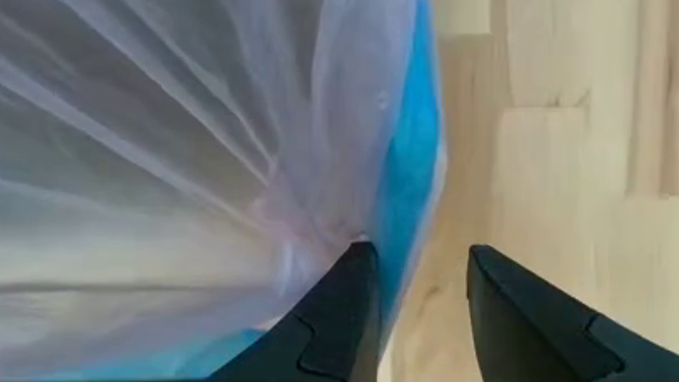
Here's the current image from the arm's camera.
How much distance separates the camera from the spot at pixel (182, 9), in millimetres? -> 267
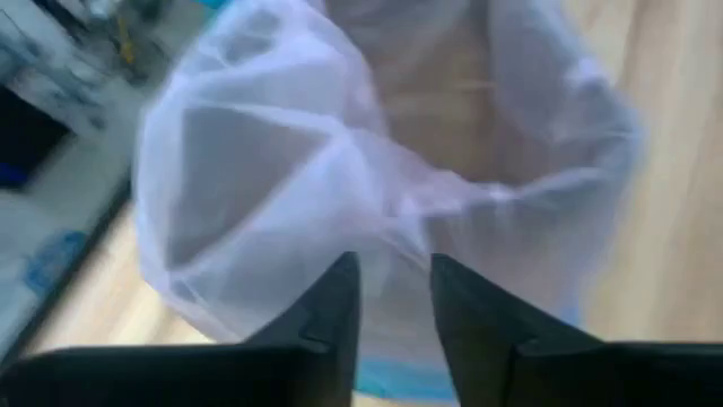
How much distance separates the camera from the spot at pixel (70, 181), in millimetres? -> 1954
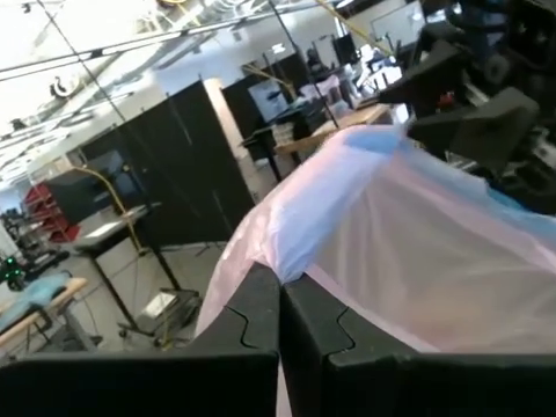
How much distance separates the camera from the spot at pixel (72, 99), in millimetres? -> 3500
